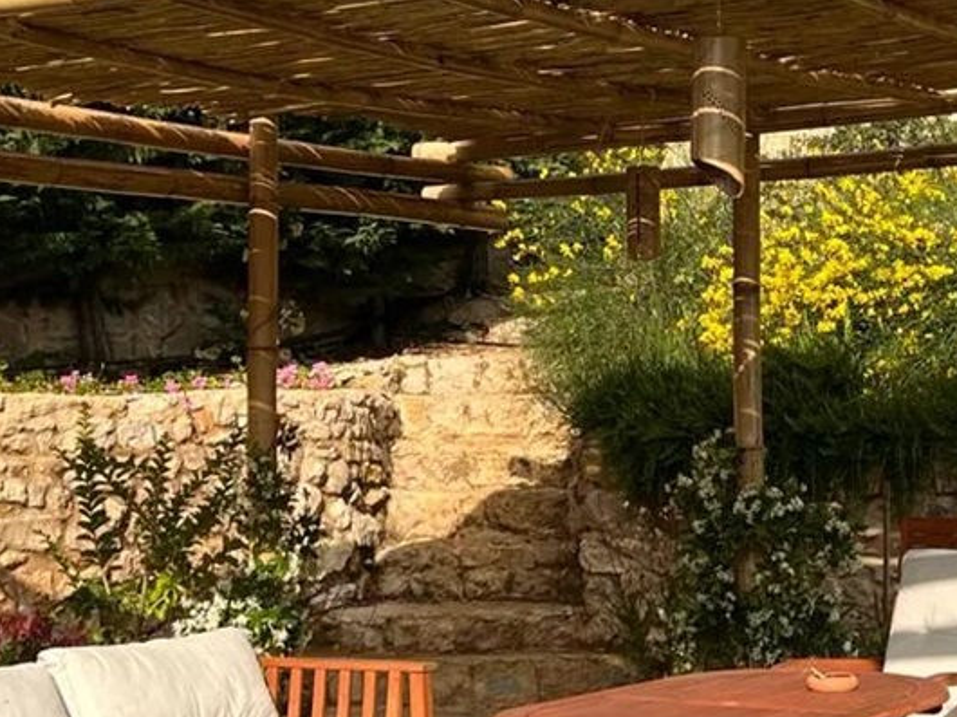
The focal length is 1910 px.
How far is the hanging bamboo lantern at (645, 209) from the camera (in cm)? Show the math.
Opposite edges: (642, 167), (642, 262)
Real span ~ 37.4 cm
Apparent span = 262 - 167 = 95 px
Depth = focal length * real span / apparent span = 1910 * 37.4 / 95 = 751.9 cm
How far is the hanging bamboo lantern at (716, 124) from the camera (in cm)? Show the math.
Opposite edges: (727, 35), (727, 193)
Real span ~ 37.4 cm
Apparent span = 193 - 35 = 158 px
Depth = focal length * real span / apparent span = 1910 * 37.4 / 158 = 452.1 cm
